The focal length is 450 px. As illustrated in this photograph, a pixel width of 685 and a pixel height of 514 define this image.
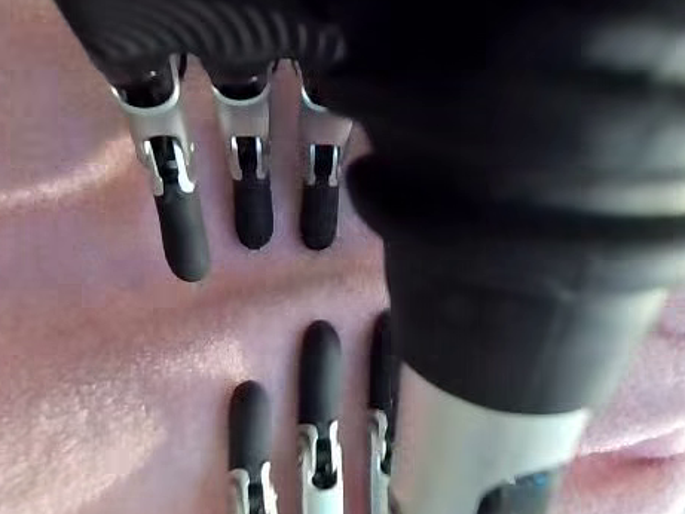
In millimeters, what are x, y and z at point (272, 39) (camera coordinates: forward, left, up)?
(67, 11, 33)

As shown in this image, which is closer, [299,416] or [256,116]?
[256,116]

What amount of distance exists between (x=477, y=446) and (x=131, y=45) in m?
0.091

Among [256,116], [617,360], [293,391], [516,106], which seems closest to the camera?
[516,106]

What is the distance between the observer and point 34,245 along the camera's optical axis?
0.133 metres

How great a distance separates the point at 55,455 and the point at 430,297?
0.129 metres

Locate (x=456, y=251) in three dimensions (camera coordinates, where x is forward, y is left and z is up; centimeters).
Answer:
(6.3, -1.6, 0.1)

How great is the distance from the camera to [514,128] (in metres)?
0.053

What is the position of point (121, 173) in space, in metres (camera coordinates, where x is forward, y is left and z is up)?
(0.138, 0.071, 0.027)

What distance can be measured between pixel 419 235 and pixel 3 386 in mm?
138

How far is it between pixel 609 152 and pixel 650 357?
0.399ft

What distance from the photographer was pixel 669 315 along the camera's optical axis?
147 mm

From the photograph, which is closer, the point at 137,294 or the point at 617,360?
the point at 617,360

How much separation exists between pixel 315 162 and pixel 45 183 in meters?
0.084

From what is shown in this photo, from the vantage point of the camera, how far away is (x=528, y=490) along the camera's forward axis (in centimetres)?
8.4

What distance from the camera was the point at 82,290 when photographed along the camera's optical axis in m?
0.139

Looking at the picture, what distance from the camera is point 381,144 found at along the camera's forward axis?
6.4 cm

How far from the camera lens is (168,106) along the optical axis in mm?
110

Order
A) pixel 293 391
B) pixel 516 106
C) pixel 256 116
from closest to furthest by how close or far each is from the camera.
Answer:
pixel 516 106
pixel 256 116
pixel 293 391

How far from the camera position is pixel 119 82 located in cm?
10.0

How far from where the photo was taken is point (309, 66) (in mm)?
69

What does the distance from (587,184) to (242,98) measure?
9.2 centimetres

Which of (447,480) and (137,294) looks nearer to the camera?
(447,480)
